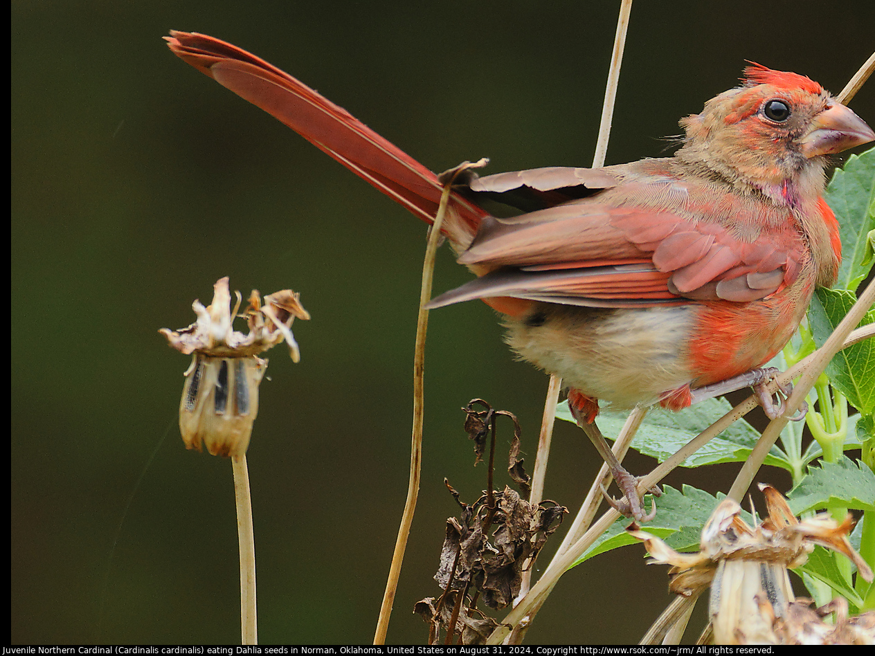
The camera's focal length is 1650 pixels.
The bird has a depth from the camera of 422 millimeters.
The depth of the point at (x=777, y=264) is 432 millimeters.
In camera coordinates, the point at (x=594, y=375) has a depth of 413 millimeters.
